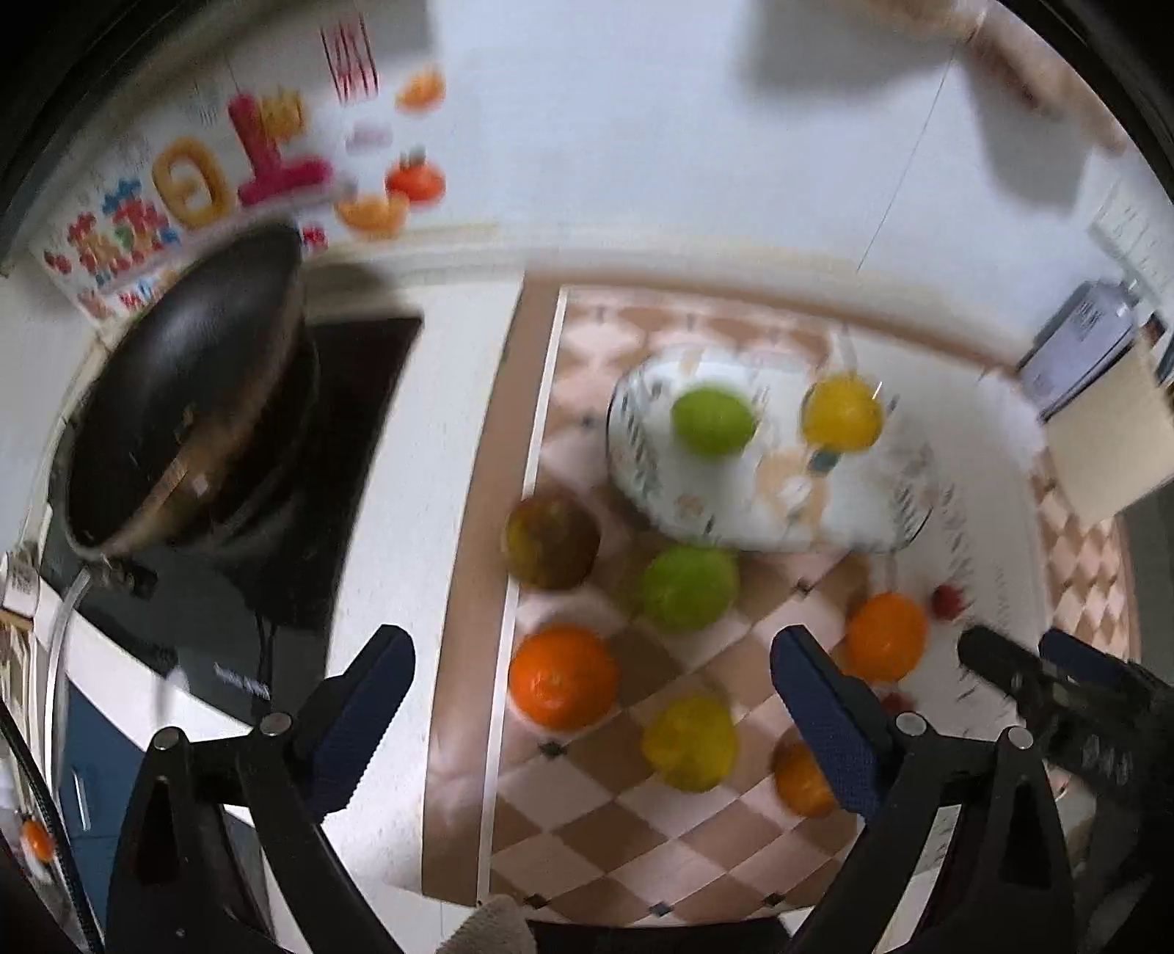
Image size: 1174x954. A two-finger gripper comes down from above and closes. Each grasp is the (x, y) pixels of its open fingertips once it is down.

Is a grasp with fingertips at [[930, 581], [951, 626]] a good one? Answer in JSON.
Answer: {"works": true}

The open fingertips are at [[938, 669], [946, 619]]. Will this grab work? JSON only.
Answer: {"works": false, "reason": "finger_hits_object"}

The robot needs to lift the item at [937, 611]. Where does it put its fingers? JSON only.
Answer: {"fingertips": [[933, 576], [944, 636]]}

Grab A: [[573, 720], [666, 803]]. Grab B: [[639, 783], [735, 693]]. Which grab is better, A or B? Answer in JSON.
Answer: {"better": "B", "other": "slips"}

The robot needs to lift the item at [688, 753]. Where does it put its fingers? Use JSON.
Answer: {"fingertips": [[651, 790], [726, 688]]}

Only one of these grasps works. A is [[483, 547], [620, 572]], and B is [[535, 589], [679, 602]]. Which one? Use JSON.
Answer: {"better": "A", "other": "finger_hits_object"}

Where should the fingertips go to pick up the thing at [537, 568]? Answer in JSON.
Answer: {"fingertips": [[492, 569], [616, 530]]}

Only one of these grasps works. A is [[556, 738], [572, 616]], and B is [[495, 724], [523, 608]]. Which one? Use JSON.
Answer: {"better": "A", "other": "slips"}

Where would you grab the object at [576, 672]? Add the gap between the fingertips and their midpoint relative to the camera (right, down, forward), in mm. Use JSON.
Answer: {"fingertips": [[555, 611], [575, 743]], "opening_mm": 84, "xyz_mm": [-15, 108, 256]}

